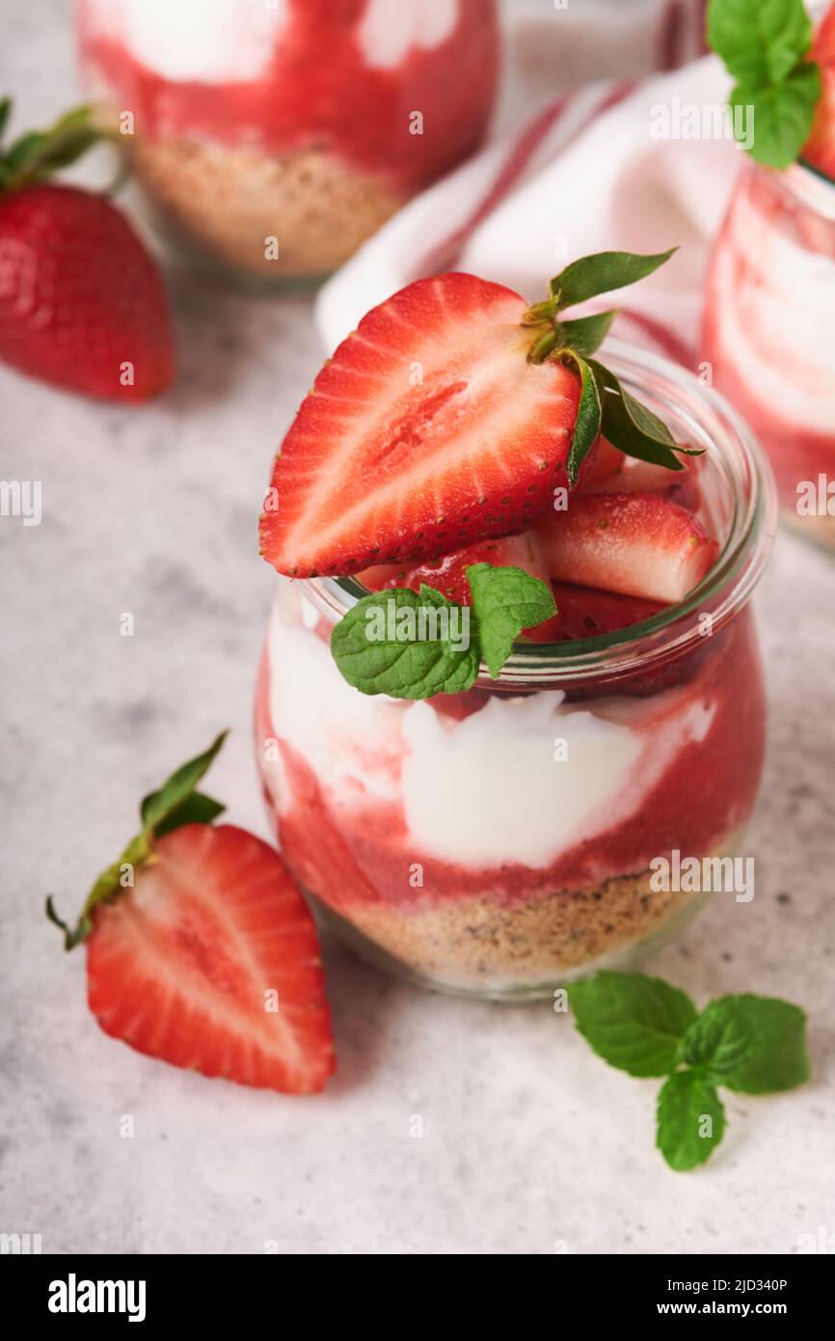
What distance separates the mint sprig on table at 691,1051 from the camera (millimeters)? 402 mm
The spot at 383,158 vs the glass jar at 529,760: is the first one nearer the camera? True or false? False
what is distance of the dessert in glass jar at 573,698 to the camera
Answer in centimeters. 36.4 cm
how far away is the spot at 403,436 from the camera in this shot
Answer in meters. 0.359 m
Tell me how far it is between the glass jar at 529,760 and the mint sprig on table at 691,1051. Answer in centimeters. 6.4 cm
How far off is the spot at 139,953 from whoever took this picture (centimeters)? 40.5 cm
